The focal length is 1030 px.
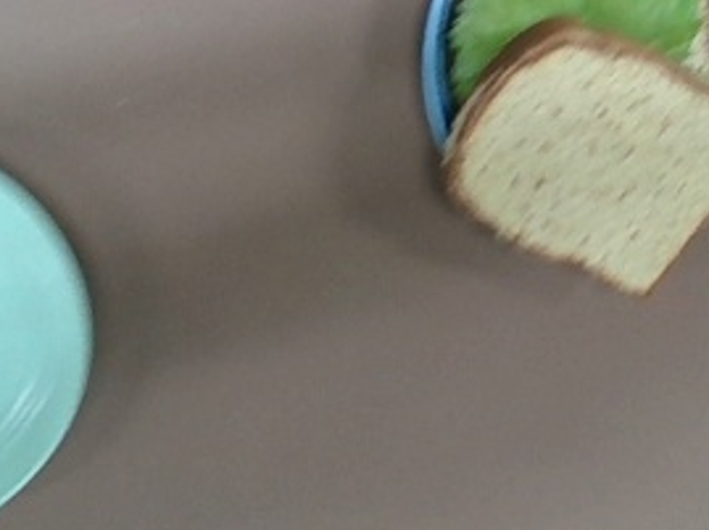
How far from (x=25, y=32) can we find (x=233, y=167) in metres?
0.113

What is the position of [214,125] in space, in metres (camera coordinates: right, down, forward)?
(-0.066, -0.066, 0.475)

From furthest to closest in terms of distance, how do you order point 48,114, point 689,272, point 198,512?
point 689,272 > point 198,512 > point 48,114

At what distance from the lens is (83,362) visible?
0.473 metres

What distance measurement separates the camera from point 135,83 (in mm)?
459

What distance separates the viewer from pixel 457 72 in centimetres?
47.6

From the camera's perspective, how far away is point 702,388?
0.606 metres

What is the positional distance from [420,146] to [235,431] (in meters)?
0.173

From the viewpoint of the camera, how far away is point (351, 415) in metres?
0.546

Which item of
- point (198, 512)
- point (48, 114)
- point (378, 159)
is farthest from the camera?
point (198, 512)

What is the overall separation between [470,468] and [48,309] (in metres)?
0.249

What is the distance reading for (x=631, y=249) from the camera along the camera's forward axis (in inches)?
19.79

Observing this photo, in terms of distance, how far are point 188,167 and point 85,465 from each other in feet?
0.521

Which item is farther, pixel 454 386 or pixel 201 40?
pixel 454 386

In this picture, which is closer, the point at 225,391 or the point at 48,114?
the point at 48,114

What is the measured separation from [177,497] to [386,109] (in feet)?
0.736

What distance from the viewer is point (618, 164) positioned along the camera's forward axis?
18.56 inches

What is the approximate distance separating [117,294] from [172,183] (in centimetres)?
6.0

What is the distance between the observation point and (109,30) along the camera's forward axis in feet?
1.469

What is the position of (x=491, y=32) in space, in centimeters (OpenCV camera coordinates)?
(6.3, -10.8, 46.8)

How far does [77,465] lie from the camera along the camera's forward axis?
512mm

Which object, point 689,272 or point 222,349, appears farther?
point 689,272

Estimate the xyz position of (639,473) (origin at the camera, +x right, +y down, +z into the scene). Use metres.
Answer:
(0.167, 0.121, 0.612)
